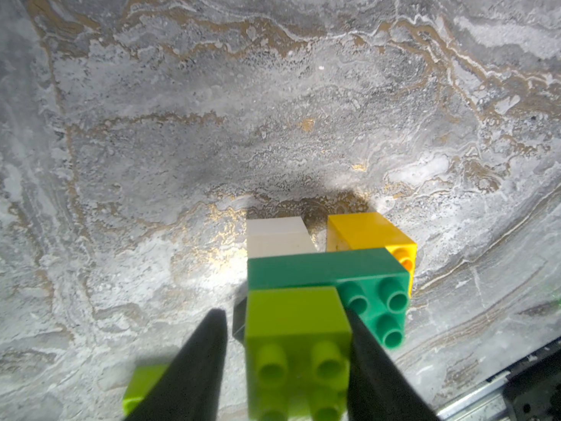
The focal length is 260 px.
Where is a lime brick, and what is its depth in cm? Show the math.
Pixel: (299, 329)
Edge pixels: (245, 353), (349, 353)
Span in pixels = 349 - 245 = 104 px
True span ≈ 2.8 cm
Distance = focal length × true span / span in pixels = 260 × 2.8 / 104 = 7.0 cm
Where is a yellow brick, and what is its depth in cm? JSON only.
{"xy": [362, 230], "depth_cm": 13.1}
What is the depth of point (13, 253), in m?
0.132
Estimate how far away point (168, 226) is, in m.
0.139
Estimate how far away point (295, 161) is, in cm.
14.0
